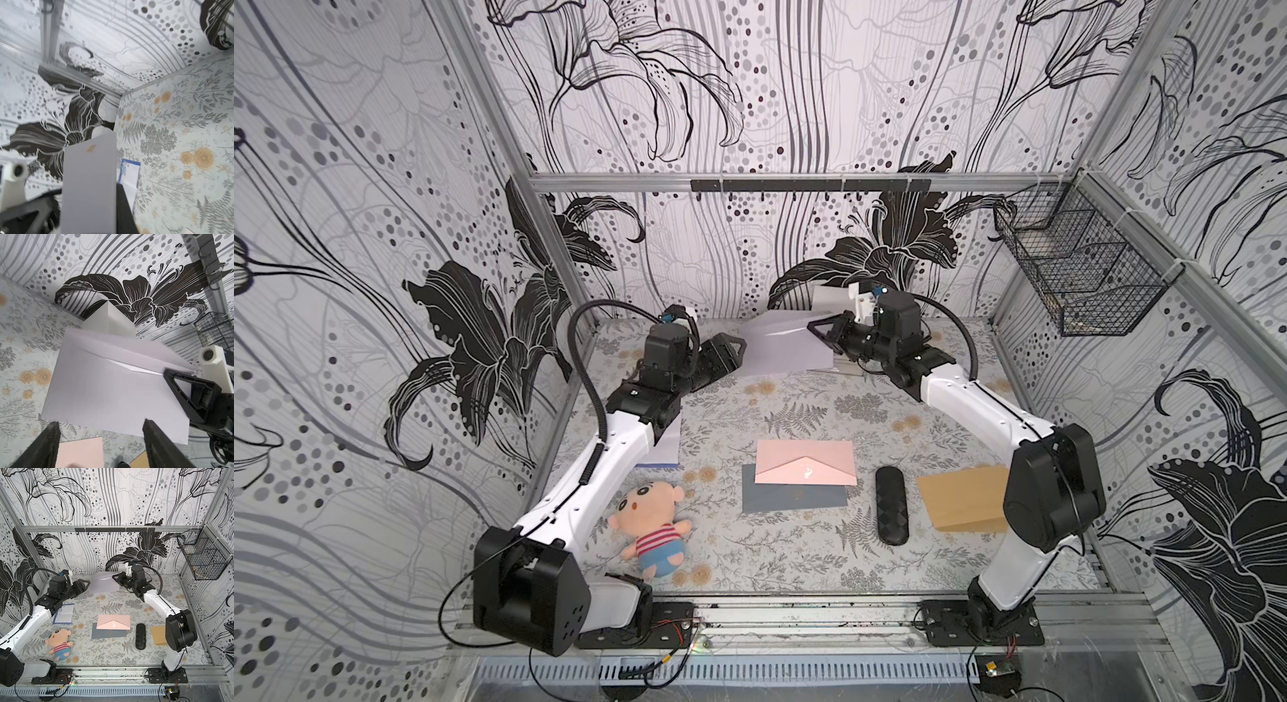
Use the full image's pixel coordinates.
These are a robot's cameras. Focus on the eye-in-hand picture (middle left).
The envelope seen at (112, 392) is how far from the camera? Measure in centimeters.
18.7cm
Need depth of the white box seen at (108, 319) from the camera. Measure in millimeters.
410mm
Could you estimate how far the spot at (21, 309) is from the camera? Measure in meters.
0.347m
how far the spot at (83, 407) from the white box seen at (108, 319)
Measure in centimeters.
29.1cm
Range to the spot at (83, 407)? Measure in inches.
6.6in
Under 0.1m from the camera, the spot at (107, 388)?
no
